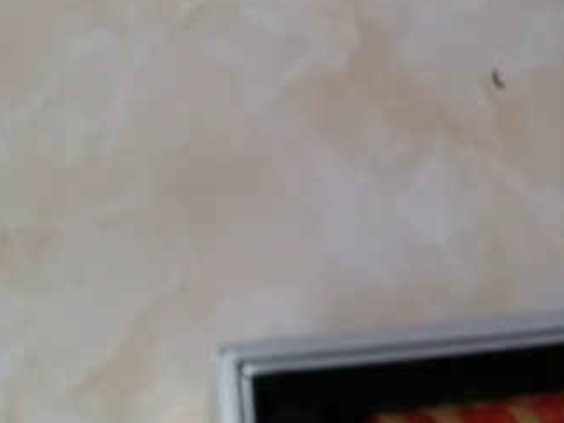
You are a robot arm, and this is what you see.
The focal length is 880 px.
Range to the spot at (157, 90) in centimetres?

16.6 centimeters

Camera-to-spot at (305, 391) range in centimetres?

11.5 centimeters

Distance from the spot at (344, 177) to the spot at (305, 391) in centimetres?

5.6 centimeters

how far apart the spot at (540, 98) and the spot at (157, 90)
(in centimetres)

7.6 centimeters

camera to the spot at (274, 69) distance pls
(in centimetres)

16.9 centimeters

